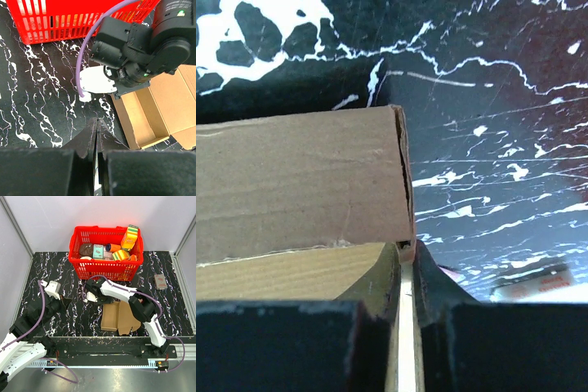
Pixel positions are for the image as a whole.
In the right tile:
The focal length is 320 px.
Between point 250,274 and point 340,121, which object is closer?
point 340,121

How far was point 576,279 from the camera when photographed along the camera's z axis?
0.508 meters

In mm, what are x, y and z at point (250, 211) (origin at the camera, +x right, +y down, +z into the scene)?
(-41, 5, 94)

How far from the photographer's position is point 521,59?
0.386ft

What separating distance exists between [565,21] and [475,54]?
0.107ft

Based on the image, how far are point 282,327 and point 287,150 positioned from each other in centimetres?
7.5

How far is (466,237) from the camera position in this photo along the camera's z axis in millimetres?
258

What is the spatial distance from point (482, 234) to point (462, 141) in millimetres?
128

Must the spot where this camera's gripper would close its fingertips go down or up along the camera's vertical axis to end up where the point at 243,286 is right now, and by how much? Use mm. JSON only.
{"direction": "down", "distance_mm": 26}

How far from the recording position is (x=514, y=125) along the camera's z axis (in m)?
0.150

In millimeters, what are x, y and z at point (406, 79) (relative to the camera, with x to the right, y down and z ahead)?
(5, -42, 117)

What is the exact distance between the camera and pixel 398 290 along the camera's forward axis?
8.5 centimetres

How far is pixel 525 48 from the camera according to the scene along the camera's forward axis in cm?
11.4

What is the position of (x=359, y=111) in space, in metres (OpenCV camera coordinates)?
(-0.011, -0.027, 0.104)

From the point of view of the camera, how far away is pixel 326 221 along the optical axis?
92mm

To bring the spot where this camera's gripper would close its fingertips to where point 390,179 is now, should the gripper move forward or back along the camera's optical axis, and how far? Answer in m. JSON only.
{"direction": "back", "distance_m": 0.054}

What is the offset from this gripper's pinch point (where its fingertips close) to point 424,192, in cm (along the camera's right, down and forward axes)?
(1.2, -2.3, 3.7)

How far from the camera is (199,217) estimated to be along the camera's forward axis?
9.3 cm

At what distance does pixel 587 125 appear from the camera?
159 mm

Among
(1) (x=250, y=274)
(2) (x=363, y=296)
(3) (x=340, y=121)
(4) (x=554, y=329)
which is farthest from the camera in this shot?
(1) (x=250, y=274)

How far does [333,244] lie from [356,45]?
6.3 centimetres

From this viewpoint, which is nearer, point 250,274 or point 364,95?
point 364,95

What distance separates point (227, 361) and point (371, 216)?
62 mm

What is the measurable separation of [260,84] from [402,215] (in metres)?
0.065

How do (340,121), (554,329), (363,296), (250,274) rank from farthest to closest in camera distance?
(250,274) → (340,121) → (363,296) → (554,329)

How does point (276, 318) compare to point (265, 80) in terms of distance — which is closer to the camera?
point (276, 318)

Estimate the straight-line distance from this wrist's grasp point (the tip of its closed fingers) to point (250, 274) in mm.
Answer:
86
